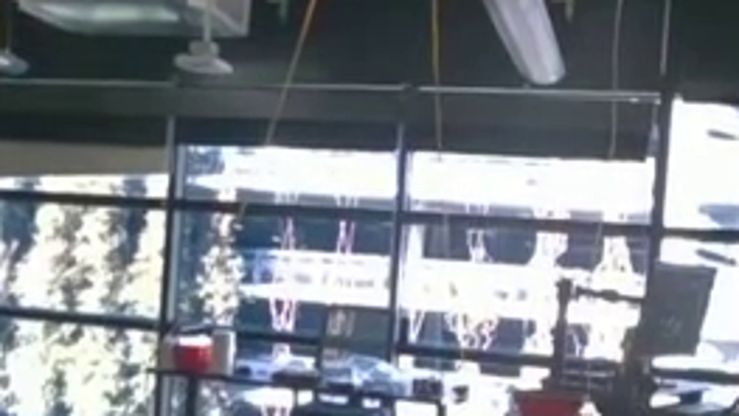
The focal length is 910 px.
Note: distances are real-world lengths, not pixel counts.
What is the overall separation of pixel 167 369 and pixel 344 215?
118.9cm

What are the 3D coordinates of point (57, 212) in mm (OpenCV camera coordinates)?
(-1745, 37, 5237)

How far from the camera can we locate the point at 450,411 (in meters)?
4.354

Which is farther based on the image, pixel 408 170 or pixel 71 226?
pixel 71 226

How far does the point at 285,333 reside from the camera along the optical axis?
474.9cm

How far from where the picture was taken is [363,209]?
187.46 inches

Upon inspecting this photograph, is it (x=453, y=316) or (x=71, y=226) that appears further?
(x=71, y=226)

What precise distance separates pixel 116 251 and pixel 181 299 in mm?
475

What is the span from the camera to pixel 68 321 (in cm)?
511.4

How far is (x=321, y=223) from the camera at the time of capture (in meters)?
4.810

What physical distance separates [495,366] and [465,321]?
0.895ft

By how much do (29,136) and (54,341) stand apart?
118.7 cm

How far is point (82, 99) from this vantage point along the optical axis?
17.428 ft

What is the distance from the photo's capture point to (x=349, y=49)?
193.64 inches

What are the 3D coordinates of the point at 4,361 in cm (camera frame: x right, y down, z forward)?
(-206.5, 87.7, 519.6)

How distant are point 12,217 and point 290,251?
5.558ft

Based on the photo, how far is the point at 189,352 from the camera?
4.384 m

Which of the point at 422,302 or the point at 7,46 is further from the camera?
the point at 7,46

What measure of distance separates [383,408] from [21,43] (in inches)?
118.80

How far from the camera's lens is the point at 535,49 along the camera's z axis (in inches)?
162.16

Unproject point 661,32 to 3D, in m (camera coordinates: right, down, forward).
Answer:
(1.452, -0.861, 4.549)
